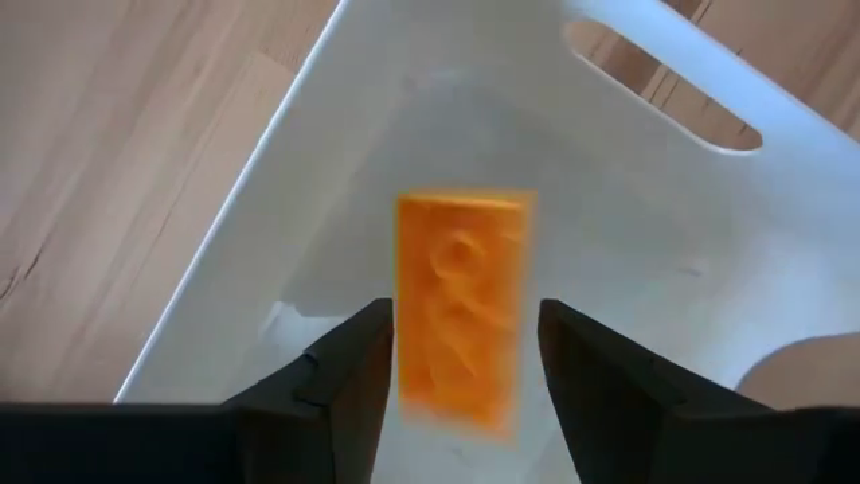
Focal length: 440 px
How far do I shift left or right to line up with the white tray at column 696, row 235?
right: 3.7 in
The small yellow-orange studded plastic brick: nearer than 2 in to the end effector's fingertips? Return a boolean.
true
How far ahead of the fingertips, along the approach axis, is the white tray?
2.6 in
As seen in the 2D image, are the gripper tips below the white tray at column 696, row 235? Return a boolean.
true
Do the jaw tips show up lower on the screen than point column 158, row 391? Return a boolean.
false
